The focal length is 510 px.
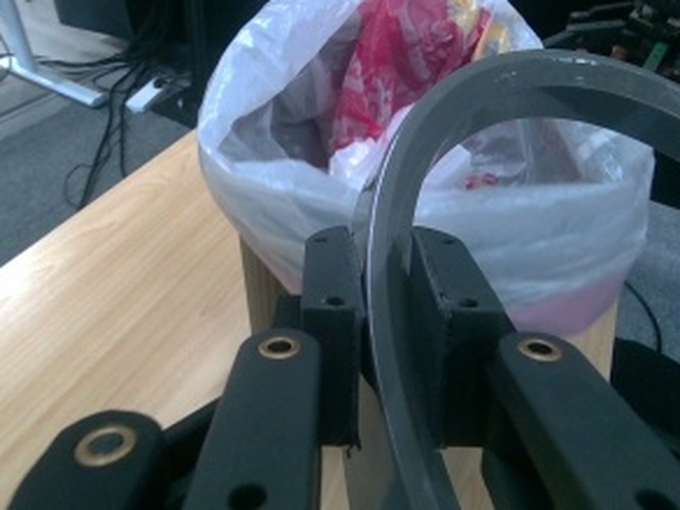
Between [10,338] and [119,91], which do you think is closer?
[10,338]

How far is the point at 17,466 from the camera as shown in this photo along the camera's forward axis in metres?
0.388

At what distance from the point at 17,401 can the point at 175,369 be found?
0.426ft

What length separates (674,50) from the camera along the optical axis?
418 mm

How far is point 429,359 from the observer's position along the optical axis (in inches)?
3.25

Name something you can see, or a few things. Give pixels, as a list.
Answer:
- bag [448, 215]
- ring [588, 85]

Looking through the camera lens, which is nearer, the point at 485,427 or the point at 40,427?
the point at 485,427

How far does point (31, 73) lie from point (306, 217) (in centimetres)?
215.3

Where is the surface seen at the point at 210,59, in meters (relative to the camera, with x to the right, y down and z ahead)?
(-0.451, -0.682, 1.743)

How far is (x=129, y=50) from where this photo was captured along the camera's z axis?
80.43 inches

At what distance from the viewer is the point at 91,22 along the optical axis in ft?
6.550

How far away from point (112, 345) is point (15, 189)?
129.8 centimetres

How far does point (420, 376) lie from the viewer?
8.8 centimetres

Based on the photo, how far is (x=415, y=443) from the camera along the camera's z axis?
0.271 ft

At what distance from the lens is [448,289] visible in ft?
0.262

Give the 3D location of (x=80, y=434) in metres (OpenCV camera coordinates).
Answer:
(-0.030, 0.021, 0.058)

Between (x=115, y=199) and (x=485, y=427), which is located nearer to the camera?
(x=485, y=427)

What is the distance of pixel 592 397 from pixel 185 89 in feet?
6.775
